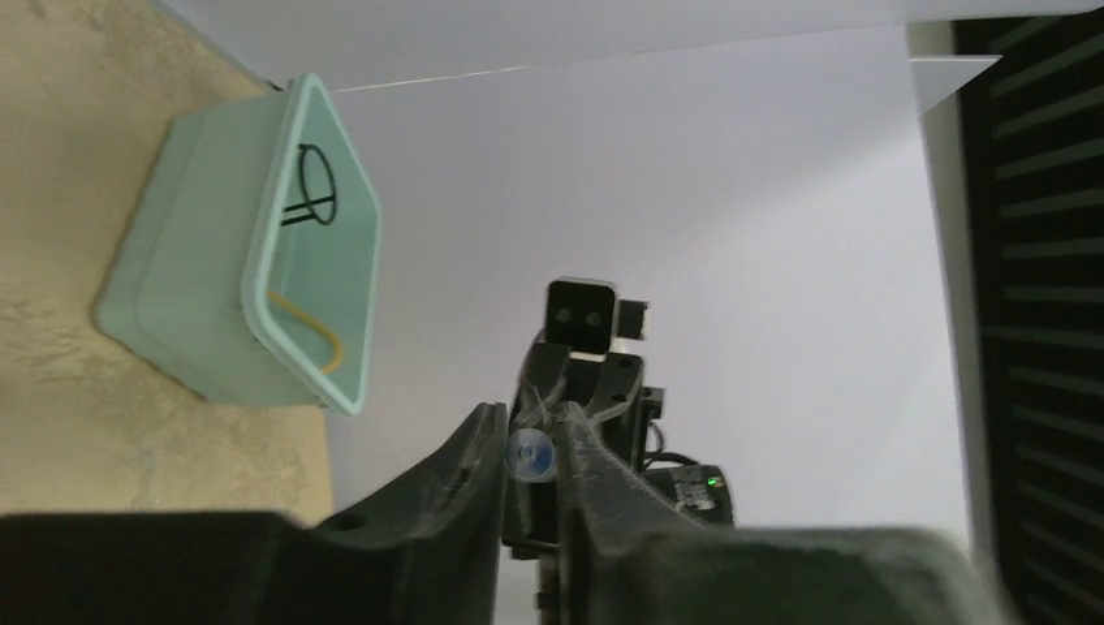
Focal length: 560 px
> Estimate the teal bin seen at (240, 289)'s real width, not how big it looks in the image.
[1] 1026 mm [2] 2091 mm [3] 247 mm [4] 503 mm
3
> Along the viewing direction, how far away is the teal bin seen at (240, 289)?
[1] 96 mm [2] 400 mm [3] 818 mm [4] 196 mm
2
